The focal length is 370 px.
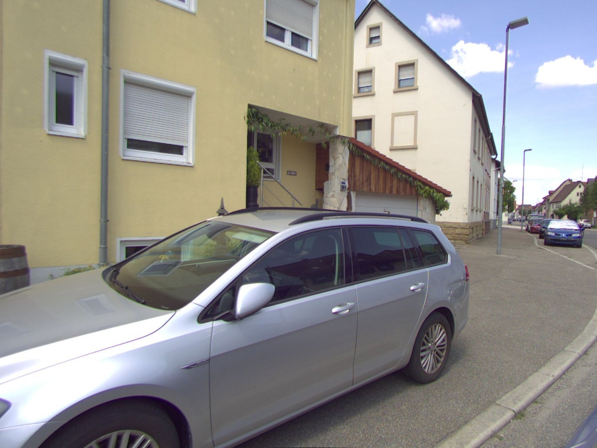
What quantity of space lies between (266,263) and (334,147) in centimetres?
631

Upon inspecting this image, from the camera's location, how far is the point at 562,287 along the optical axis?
7.92 meters

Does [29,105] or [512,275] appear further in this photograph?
[512,275]

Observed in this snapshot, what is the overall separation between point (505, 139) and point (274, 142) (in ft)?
28.9

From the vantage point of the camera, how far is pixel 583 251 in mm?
16540

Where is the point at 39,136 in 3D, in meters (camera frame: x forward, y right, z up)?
(5.59, -3.79, 1.23)

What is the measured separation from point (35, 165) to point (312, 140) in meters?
6.67

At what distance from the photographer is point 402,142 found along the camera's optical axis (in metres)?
18.8

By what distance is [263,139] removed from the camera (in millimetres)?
12233

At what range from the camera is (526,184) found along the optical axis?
36.9 metres

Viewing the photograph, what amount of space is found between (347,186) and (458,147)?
10507mm

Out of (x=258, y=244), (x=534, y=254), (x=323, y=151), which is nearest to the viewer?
(x=258, y=244)

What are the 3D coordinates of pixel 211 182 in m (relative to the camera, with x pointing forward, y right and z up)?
(7.30, -1.69, 0.78)

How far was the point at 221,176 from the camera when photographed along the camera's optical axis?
24.3 feet

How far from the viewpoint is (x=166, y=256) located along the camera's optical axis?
2.68 meters

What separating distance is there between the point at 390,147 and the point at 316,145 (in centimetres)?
958

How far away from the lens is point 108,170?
6.07m

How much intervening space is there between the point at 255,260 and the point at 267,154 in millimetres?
6572

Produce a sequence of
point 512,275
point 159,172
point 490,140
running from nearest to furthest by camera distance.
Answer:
point 159,172, point 512,275, point 490,140

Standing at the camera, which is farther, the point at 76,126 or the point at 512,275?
the point at 512,275

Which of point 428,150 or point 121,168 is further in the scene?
point 428,150

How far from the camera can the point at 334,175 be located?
31.3ft

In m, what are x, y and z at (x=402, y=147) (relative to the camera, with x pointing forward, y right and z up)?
(18.84, 5.35, 3.81)
